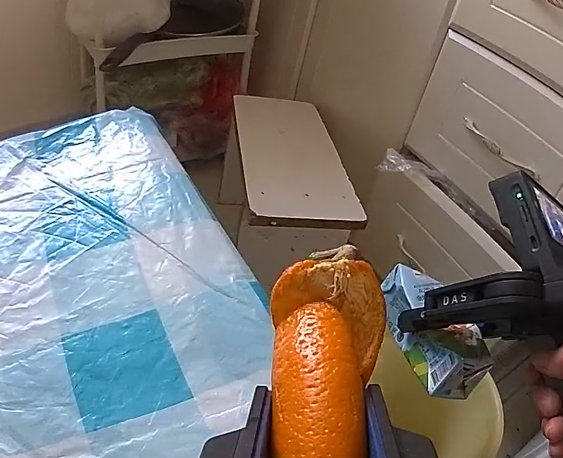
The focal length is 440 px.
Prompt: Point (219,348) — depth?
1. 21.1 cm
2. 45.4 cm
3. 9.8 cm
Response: 1. 21.1 cm

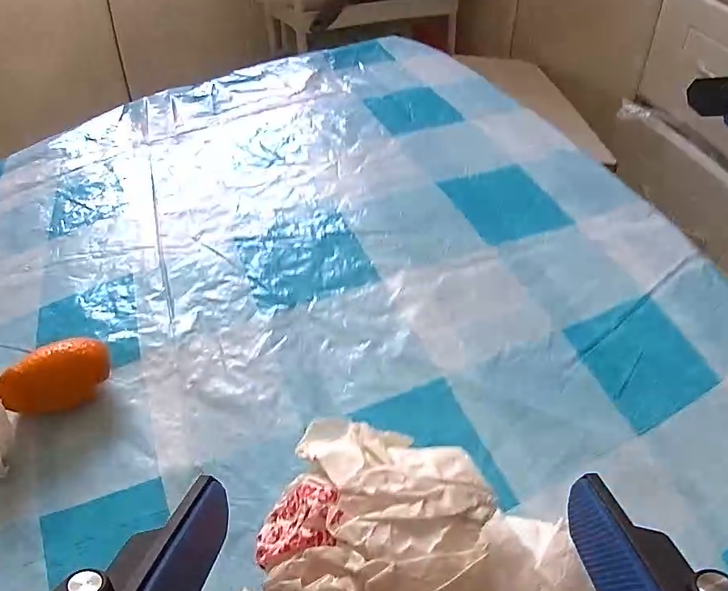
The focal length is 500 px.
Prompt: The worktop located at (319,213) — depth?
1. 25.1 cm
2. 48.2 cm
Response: 1. 25.1 cm

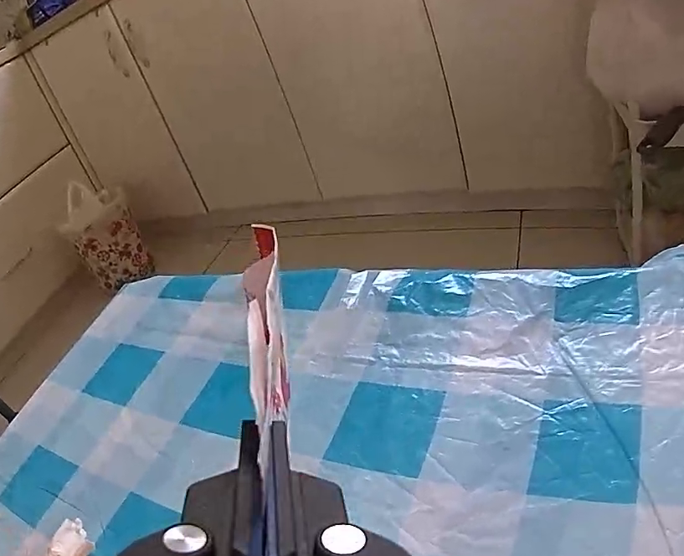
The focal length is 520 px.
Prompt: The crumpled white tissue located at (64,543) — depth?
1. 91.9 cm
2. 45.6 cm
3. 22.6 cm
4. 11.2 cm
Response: 3. 22.6 cm

